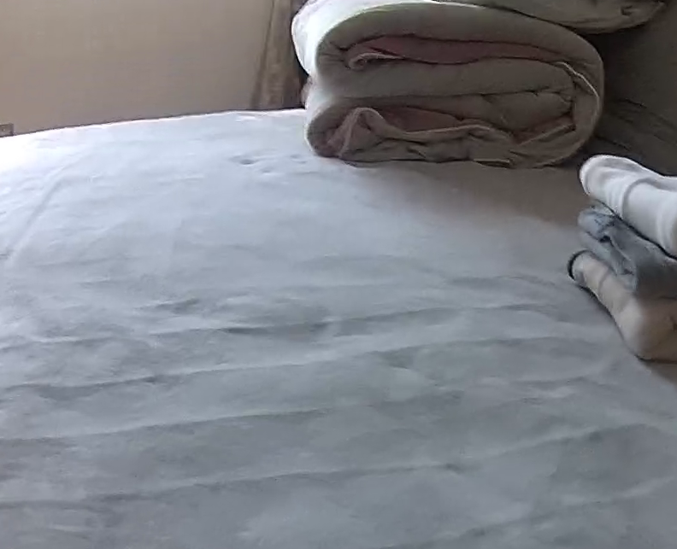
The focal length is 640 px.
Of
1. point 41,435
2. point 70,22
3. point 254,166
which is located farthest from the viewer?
point 70,22

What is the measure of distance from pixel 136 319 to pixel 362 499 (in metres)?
0.265

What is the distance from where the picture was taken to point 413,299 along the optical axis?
1.749 ft

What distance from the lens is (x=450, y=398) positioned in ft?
1.318

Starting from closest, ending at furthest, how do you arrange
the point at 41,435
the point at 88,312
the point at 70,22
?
the point at 41,435
the point at 88,312
the point at 70,22

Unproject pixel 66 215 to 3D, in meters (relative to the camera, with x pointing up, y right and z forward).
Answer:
(0.086, -0.341, 0.753)

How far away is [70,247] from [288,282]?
0.264 metres

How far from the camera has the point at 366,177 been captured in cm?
90.0

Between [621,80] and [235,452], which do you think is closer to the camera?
[235,452]

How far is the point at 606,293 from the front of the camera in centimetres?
51.3

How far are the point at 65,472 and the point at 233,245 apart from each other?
1.154 ft

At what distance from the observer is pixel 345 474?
0.331 meters

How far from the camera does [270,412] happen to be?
38.3cm

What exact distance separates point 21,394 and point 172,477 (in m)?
0.147

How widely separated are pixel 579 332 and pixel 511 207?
34.0 centimetres

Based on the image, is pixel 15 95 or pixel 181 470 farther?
pixel 15 95

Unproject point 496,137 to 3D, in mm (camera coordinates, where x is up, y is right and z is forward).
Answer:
(232, 250, 1024)

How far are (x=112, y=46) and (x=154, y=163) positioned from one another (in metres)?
1.509

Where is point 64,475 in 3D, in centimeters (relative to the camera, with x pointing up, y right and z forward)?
(-10.3, -15.7, 32.4)

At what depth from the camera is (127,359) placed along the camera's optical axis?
0.439 m

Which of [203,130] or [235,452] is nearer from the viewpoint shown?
[235,452]

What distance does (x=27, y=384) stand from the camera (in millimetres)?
404

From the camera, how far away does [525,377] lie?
1.391 feet
